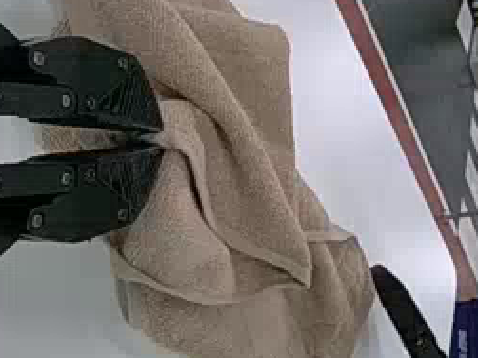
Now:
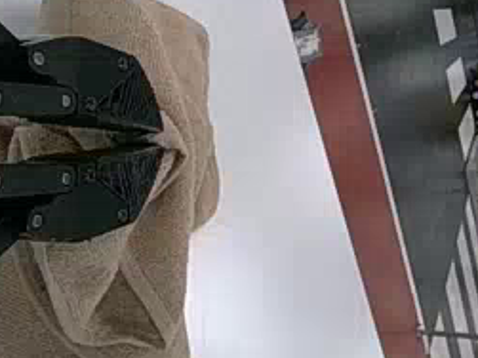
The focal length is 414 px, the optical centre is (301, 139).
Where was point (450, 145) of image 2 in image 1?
[450, 42]
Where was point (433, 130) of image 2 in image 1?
[431, 30]
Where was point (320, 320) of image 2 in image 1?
[353, 135]
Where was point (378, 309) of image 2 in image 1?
hidden
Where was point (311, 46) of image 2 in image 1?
out of view
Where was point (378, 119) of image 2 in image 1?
[373, 19]
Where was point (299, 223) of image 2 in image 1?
[316, 46]
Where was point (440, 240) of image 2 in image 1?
[454, 133]
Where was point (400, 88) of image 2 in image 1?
out of view
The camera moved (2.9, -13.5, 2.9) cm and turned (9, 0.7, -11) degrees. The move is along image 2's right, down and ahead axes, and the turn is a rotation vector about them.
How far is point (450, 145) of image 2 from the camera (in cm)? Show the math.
Same point in image 1: (450, 42)
Lens distortion: small
With the camera's turn undone = (450, 42) rotated by (-9, -0.7, 11) degrees = (451, 137)
Parallax in y = 137 - 145 = -8 px, too small to triangulate
Estimated depth ≈ 578.5 cm
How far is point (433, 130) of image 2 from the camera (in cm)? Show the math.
Same point in image 1: (431, 30)
Lens distortion: small
With the camera's turn undone = (431, 30) rotated by (-9, -0.7, 11) degrees = (434, 123)
Parallax in y = 123 - 130 = -7 px, too small to triangulate
Estimated depth ≈ 505.5 cm
